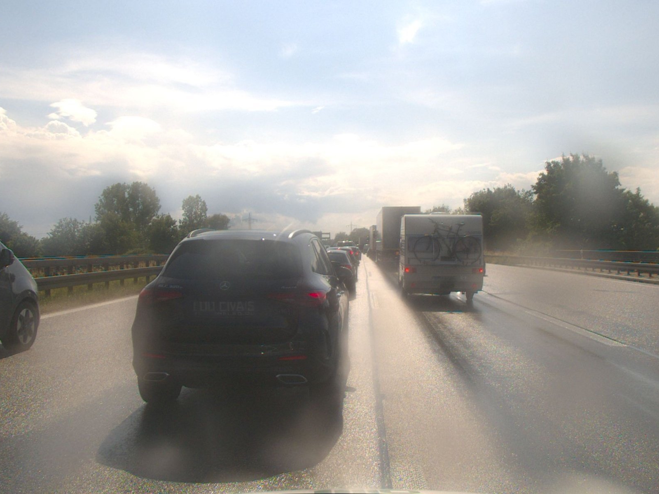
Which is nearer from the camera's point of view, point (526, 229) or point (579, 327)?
point (579, 327)

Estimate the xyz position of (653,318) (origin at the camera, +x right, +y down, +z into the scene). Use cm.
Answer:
(689, 145, 1415)

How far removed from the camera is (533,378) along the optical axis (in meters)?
7.66

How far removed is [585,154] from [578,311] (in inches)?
1716

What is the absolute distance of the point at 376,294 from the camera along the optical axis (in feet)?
68.8

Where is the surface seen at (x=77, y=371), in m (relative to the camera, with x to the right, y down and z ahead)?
(-3.09, 1.45, 8.18)

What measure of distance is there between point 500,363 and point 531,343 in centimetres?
207

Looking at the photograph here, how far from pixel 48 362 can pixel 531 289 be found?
1904 cm

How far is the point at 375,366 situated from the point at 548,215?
53478 millimetres

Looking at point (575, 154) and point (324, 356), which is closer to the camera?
point (324, 356)

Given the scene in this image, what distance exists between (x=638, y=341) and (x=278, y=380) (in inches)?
307

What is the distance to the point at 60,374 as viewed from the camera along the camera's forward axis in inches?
311

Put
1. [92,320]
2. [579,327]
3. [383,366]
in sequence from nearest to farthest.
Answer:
[383,366], [579,327], [92,320]

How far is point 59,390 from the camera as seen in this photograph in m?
7.02

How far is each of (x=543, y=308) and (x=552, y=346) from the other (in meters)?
6.63

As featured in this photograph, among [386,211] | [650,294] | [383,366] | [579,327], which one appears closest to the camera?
[383,366]

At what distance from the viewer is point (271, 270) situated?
5562mm

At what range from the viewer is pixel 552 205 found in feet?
181

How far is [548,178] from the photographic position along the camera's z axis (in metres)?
57.0

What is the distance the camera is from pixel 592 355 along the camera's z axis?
31.0 feet

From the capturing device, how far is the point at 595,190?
54.2 metres

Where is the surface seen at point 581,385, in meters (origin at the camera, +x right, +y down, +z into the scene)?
(2.78, 1.46, 7.34)
